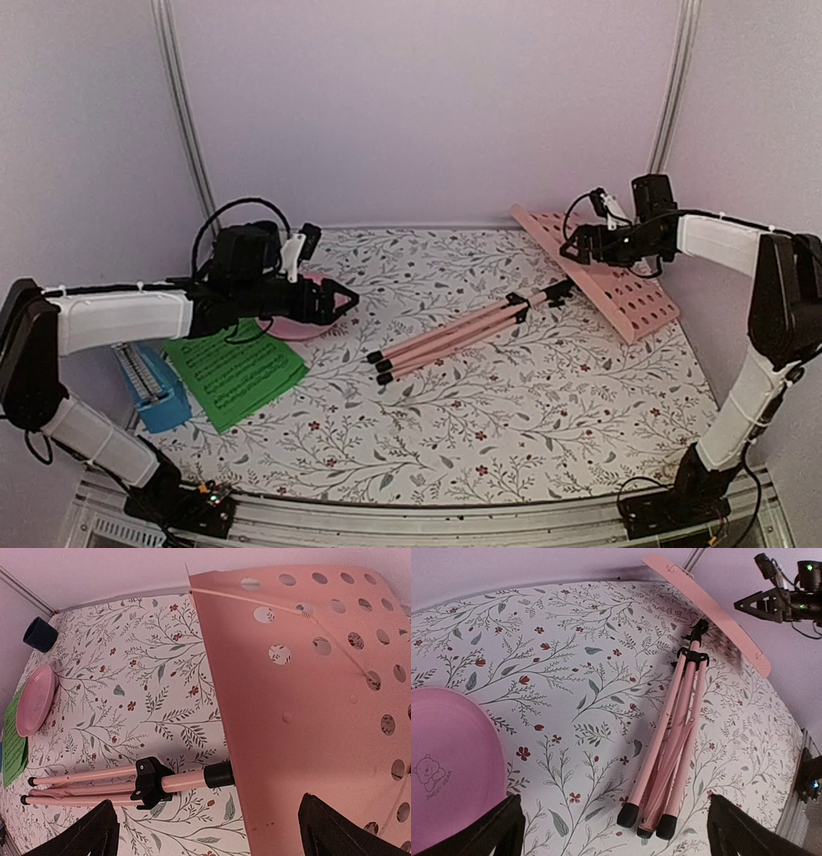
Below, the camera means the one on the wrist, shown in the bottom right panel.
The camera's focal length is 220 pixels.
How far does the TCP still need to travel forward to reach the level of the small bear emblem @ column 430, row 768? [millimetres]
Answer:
roughly 63 mm
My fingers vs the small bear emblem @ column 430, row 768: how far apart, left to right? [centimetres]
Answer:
left: 20.7 cm
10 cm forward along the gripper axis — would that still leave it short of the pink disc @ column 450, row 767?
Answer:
nope
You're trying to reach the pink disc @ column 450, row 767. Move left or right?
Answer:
left
